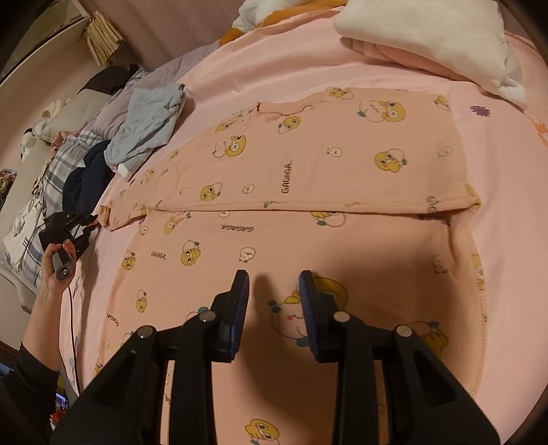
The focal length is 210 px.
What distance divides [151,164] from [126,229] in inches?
6.48

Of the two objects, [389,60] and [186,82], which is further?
[186,82]

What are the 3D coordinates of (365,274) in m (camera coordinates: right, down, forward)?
(0.052, 0.029, 0.110)

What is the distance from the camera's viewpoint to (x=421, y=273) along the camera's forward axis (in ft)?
0.308

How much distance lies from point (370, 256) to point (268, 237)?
2.86 inches

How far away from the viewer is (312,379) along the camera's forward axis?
91mm

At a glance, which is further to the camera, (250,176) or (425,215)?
(250,176)

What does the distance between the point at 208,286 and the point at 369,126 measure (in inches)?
7.71

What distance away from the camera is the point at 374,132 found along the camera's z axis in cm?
15.8

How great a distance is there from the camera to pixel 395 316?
90 mm

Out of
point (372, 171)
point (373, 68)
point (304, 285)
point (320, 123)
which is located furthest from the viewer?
point (373, 68)

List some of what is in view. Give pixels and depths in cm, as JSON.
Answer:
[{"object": "pink bed sheet", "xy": [274, 65], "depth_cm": 29.9}, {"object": "pink duck-print garment", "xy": [308, 164], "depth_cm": 17.2}, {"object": "grey-blue garment", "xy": [147, 126], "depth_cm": 39.2}]

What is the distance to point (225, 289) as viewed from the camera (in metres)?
0.143

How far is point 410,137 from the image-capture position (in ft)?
0.457

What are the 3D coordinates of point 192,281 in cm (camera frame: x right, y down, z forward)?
(-6.8, 4.8, 15.9)

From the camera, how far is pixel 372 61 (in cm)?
22.8

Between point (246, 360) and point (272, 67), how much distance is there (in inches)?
16.36

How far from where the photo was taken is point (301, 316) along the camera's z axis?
11.3 cm
